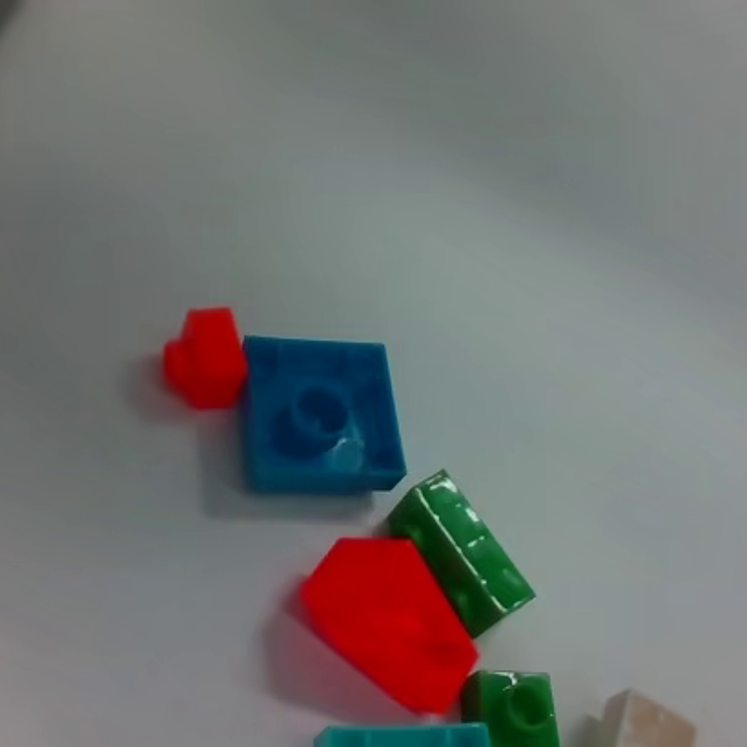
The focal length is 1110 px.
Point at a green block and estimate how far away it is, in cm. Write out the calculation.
Position in the image: (469, 563)
Edges: (411, 492), (505, 614)
Size in the image = sqrt((505 - 411)^2 + (614 - 492)^2) = 154 px
Real size ≈ 3.0 cm
Distance from the camera = focal length * real size / size in the image = 1110 * 3.0 / 154 = 21.6 cm
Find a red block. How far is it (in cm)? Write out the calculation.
Position in the image: (372, 600)
Edges: (326, 556), (467, 675)
Size in the image = sqrt((467 - 326)^2 + (675 - 556)^2) = 185 px
Real size ≈ 3.6 cm
Distance from the camera = focal length * real size / size in the image = 1110 * 3.6 / 185 = 21.6 cm
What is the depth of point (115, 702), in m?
0.20
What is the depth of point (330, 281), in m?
0.26
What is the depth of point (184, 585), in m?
0.22
